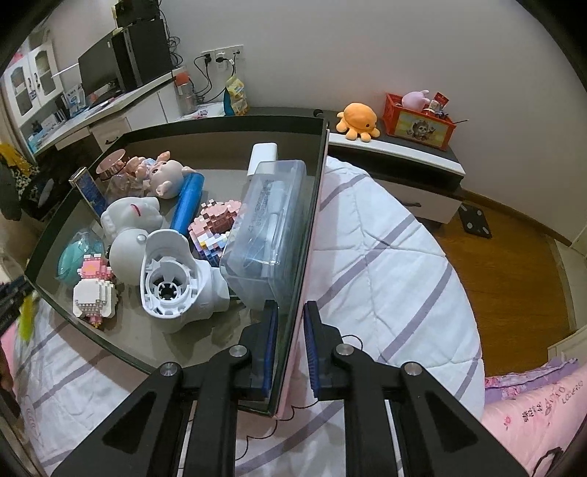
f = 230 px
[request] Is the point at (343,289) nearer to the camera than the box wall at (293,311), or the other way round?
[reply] the box wall at (293,311)
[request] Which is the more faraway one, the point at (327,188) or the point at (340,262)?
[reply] the point at (327,188)
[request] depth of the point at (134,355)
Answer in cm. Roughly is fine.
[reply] 13 centimeters
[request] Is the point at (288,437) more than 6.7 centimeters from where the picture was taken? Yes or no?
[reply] yes
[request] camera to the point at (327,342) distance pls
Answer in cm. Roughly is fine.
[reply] 8 centimeters
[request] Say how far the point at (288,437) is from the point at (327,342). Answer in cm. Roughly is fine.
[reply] 8 centimeters
